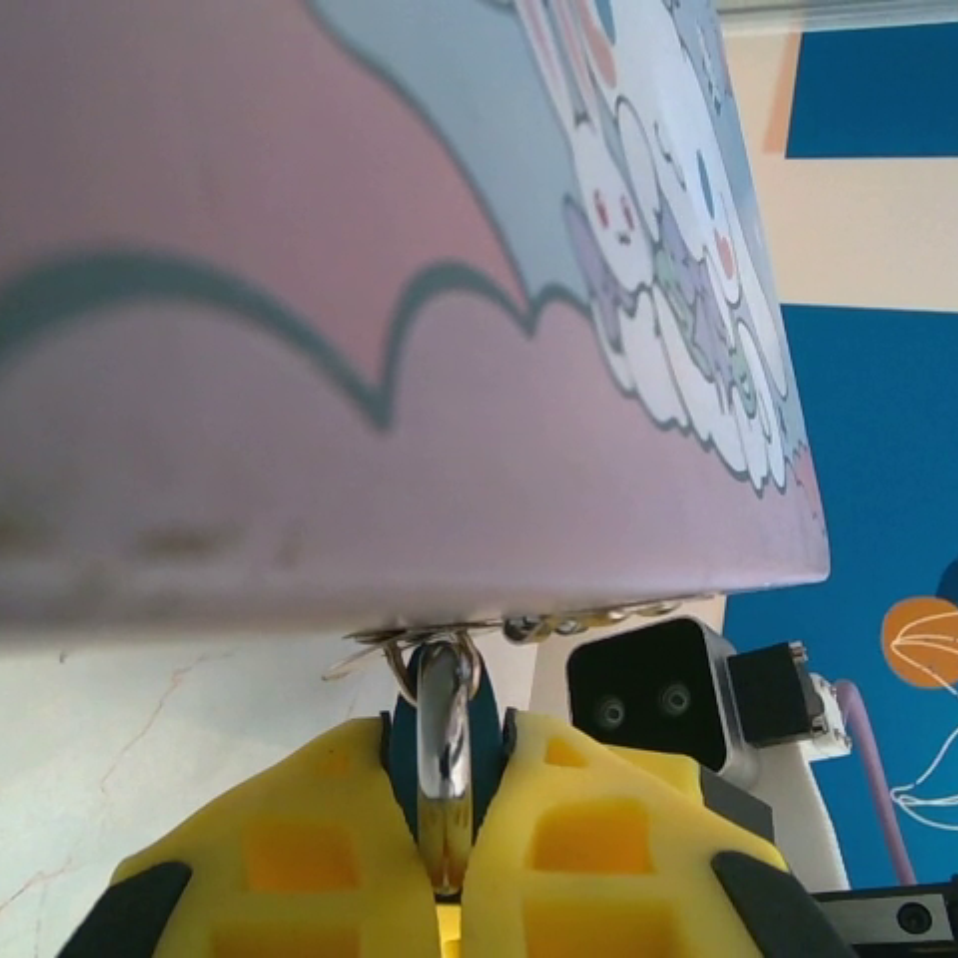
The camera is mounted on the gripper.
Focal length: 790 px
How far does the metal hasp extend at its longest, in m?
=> 0.023 m
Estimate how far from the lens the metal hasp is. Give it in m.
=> 0.078 m
